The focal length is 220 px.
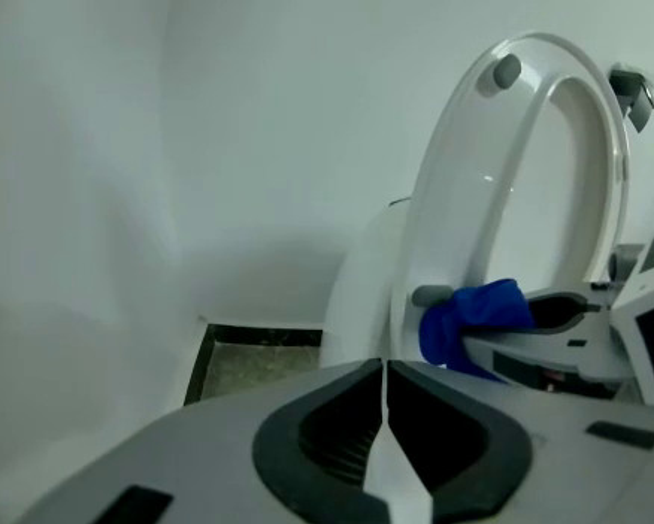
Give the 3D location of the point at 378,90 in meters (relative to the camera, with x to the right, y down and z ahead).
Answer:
(0.079, -0.311, 0.337)

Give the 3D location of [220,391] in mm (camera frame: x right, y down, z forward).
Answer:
(-317, 366, 600)

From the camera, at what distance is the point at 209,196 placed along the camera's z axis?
1.491 feet

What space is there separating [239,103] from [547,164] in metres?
0.472

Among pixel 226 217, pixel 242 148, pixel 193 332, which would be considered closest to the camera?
pixel 242 148

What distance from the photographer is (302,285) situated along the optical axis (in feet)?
1.925

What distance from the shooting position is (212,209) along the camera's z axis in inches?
18.56

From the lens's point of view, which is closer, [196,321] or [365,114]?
[365,114]

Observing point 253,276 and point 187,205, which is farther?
point 253,276

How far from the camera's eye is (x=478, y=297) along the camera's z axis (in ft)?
0.450

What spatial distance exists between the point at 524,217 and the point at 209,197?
538mm

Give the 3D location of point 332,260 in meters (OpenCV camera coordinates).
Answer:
(0.012, -0.004, 0.543)

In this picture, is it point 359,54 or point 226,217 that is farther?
point 226,217

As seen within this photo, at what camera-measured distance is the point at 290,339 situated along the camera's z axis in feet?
2.324

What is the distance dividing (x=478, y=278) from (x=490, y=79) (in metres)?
0.155

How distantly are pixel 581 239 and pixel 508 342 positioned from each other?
25.3 centimetres

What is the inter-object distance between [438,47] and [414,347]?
1.619ft

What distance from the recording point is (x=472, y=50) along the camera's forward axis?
26.7 cm

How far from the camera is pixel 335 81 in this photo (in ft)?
1.087

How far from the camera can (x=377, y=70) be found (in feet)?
1.039

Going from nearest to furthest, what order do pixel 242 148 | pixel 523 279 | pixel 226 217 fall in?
pixel 523 279 → pixel 242 148 → pixel 226 217

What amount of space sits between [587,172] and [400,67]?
1.146 ft

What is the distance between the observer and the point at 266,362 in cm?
68.9
